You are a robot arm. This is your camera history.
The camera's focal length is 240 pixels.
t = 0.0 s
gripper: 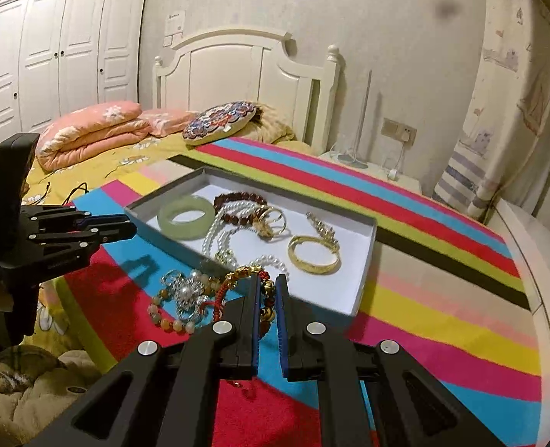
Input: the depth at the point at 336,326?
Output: 185 millimetres.
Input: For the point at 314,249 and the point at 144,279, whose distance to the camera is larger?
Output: The point at 314,249.
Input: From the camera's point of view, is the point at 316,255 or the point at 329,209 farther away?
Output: The point at 329,209.
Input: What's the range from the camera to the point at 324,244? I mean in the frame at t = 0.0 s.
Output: 292 millimetres.
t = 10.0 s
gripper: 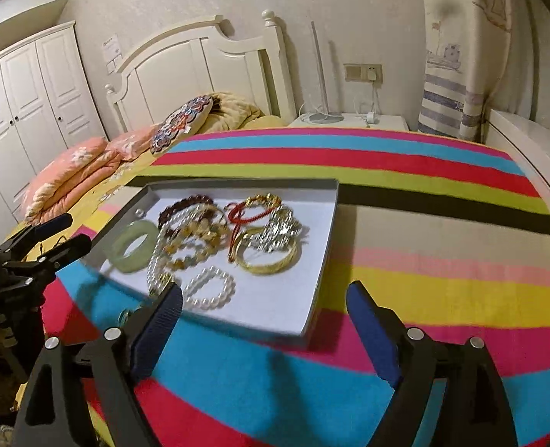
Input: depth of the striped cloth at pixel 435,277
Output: 166 millimetres.
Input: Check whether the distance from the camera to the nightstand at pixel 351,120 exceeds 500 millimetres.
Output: Yep.
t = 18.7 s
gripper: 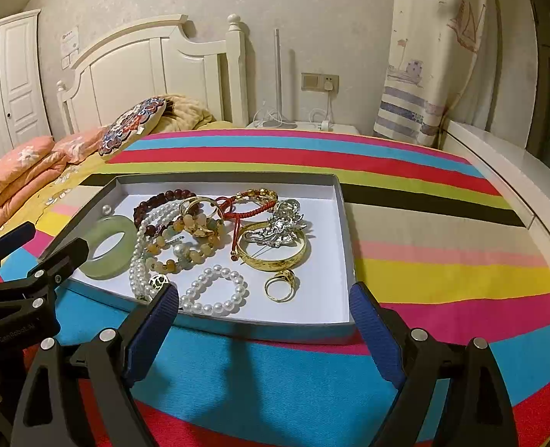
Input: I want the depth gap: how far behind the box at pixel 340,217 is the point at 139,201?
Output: 70 millimetres.
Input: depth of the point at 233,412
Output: 103 millimetres.
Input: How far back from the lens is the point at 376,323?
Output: 81 millimetres.
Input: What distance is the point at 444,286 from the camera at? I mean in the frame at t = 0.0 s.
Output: 249 millimetres.
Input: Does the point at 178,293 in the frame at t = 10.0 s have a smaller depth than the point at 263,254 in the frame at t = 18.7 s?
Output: Yep.
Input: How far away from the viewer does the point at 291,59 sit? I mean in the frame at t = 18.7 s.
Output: 911 millimetres.
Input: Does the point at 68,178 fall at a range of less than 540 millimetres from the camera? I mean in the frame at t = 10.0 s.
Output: Nope.
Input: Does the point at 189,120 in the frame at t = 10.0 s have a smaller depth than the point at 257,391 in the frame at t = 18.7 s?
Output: Nope.
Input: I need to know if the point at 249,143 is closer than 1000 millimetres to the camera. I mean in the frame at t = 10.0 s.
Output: Yep.
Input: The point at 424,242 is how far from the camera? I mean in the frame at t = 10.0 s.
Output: 198 millimetres.
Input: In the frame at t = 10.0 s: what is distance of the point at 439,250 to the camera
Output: 186 millimetres.
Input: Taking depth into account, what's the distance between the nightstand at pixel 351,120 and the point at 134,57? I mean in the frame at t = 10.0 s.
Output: 1493 millimetres.
